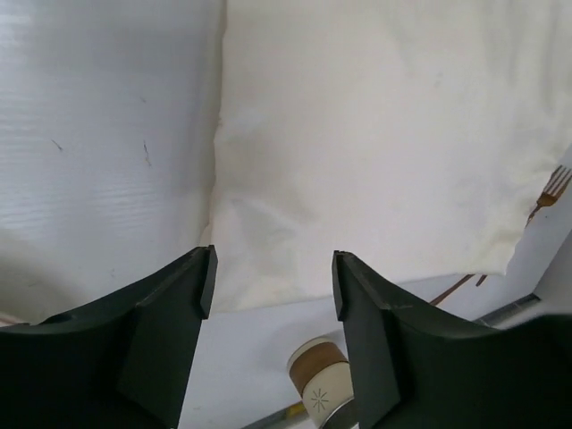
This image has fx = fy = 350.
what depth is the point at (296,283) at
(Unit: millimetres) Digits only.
340

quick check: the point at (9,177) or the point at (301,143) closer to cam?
point at (9,177)

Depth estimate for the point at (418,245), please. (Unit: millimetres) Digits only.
409

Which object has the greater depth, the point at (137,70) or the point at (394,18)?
point at (394,18)

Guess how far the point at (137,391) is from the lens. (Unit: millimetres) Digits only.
79

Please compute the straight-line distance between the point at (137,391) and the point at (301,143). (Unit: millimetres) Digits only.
207

